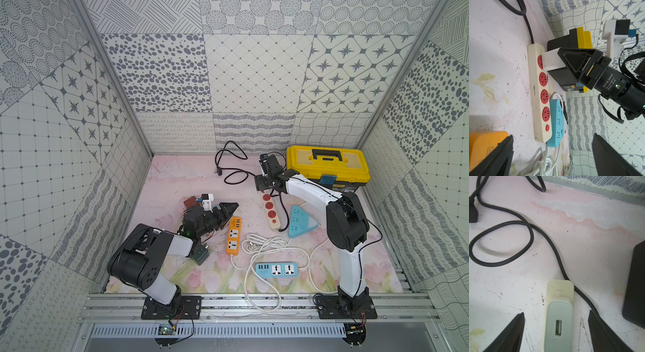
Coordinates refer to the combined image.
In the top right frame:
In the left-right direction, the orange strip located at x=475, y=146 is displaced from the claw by 3 in left.
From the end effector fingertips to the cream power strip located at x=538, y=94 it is 7 in.
